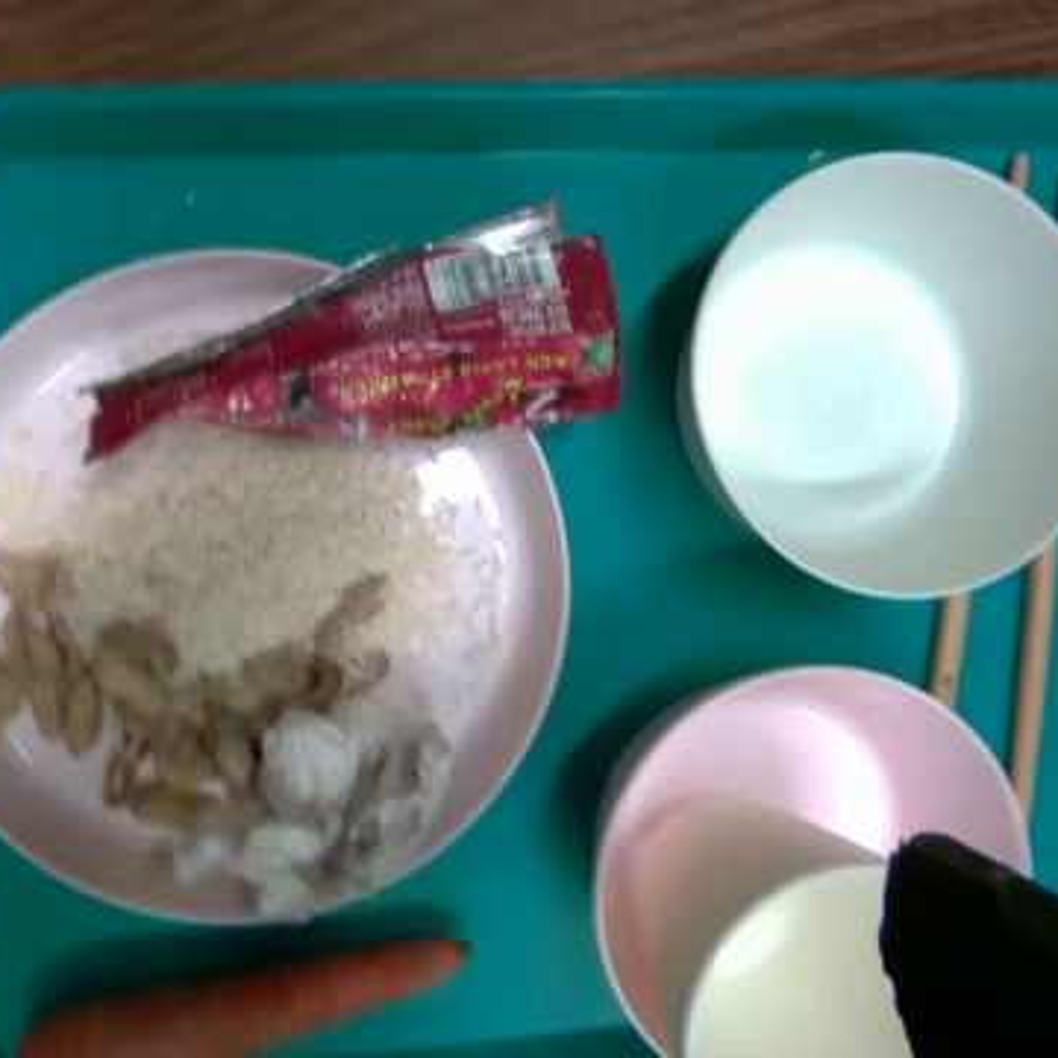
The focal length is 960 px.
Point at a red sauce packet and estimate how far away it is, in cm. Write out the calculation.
Pixel: (454, 339)
Opposite edges: (178, 357), (614, 319)
Span in the image = √((614 - 178)² + (357 - 319)²) = 438 px
Actual span ≈ 11.1 cm
Distance from the camera = focal length × actual span / span in the image = 960 × 11.1 / 438 = 24.3 cm
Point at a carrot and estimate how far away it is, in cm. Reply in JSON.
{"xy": [239, 1015], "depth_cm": 26.5}
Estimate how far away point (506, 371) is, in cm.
24.5
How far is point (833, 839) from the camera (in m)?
0.238
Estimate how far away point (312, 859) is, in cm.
24.9
